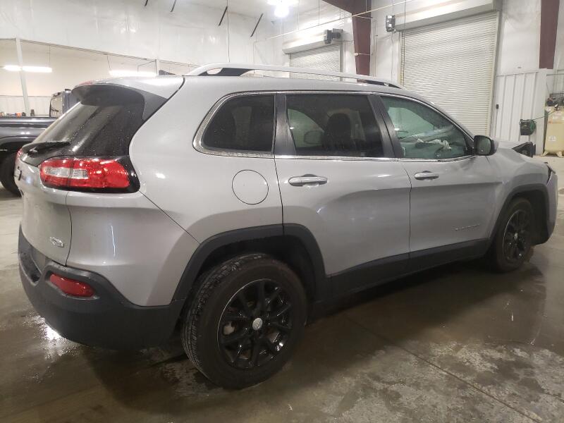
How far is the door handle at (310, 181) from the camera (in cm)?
223.7
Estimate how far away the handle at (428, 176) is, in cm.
282.9
